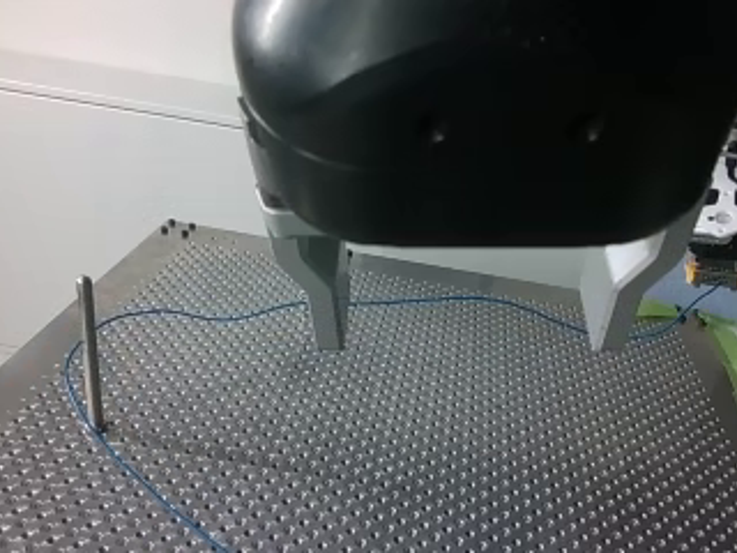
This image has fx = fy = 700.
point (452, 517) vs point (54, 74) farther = point (54, 74)
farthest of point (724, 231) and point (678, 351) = point (678, 351)
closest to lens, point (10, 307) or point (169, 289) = point (169, 289)
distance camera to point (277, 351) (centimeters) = 80.9
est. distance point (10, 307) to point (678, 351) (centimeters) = 156.8
